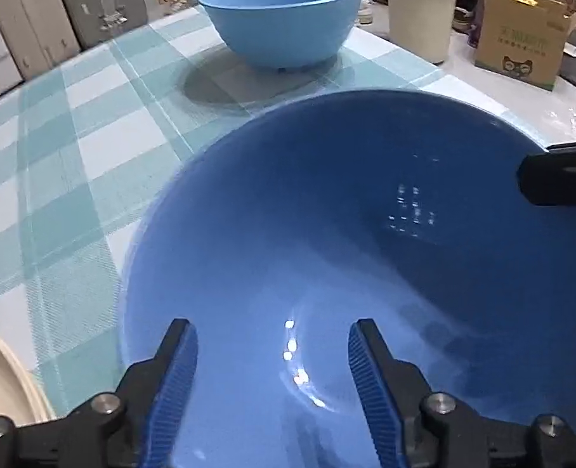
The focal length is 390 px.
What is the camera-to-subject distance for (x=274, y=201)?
0.584 ft

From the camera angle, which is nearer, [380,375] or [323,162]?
[380,375]

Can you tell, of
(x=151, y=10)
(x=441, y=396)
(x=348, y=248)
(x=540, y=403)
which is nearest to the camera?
(x=441, y=396)

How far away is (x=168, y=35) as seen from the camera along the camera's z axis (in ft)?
1.544

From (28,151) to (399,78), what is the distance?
1.283 ft

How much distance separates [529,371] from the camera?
0.127 m

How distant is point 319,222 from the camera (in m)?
0.190

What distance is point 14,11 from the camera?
3.604 feet

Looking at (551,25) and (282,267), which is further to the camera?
(551,25)

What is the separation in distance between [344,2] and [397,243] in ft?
0.711

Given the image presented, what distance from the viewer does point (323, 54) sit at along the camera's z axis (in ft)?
1.094

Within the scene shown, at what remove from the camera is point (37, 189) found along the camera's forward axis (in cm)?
29.7

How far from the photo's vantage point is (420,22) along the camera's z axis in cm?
104.9

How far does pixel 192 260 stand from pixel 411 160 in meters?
0.109

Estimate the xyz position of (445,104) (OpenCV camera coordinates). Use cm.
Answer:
(6.9, -5.6, 15.3)

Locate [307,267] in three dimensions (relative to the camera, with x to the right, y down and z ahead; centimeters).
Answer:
(0.9, 1.6, 18.9)

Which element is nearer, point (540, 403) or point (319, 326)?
point (540, 403)

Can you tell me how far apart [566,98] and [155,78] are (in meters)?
1.366

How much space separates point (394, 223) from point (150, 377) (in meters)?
0.141

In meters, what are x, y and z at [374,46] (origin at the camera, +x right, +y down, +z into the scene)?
(0.099, -0.209, 0.393)

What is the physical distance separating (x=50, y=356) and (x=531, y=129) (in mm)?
411

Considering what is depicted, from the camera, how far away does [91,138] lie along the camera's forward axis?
13.12 inches

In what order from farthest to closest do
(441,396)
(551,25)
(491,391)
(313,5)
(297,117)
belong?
(551,25)
(313,5)
(297,117)
(491,391)
(441,396)
